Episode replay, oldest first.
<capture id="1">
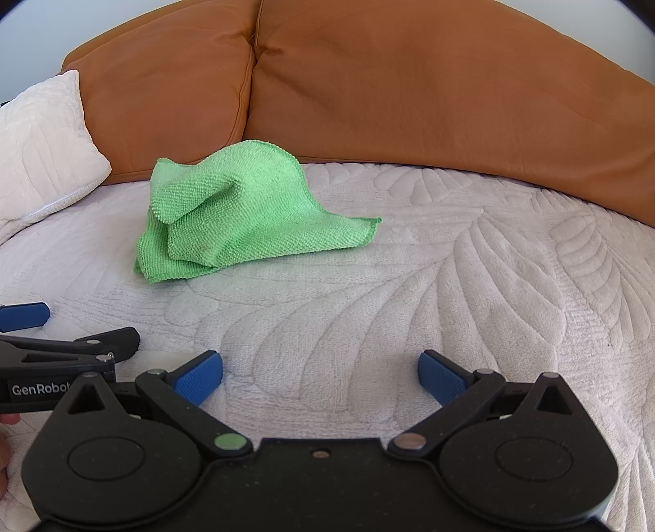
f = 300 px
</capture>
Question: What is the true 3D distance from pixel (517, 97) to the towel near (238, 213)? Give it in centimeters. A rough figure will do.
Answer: 43

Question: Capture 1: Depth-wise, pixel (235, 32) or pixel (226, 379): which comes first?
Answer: pixel (226, 379)

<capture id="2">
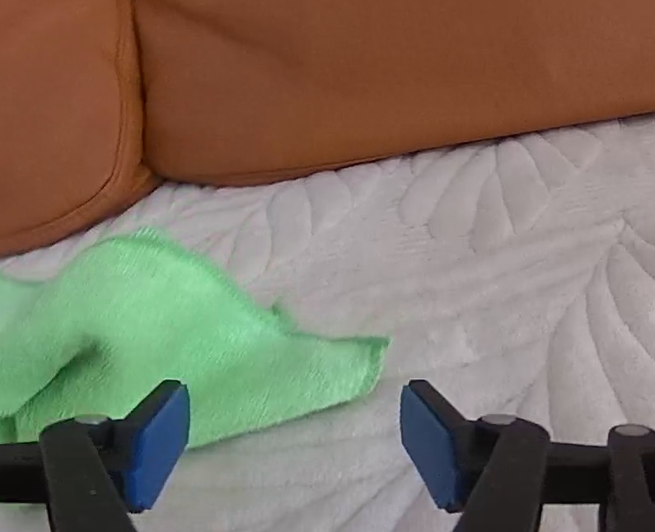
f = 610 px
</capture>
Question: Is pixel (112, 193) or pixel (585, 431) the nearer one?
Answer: pixel (585, 431)

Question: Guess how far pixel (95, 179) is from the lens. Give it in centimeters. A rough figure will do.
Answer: 41

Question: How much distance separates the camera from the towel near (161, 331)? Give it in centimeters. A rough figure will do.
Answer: 20

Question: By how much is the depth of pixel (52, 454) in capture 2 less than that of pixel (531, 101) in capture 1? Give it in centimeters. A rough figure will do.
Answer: 23

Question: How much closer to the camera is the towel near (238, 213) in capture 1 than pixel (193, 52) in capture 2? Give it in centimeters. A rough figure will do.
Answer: 25

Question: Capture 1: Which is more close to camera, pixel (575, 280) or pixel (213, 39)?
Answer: pixel (575, 280)

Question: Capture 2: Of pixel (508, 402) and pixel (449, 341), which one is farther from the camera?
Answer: pixel (449, 341)

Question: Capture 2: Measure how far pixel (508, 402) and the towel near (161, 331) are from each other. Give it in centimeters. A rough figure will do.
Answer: 12

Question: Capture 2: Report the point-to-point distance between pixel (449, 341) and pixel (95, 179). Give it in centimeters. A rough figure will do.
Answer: 29

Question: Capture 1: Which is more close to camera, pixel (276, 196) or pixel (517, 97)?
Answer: pixel (276, 196)

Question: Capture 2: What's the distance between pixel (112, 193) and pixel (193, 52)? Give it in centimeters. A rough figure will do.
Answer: 12

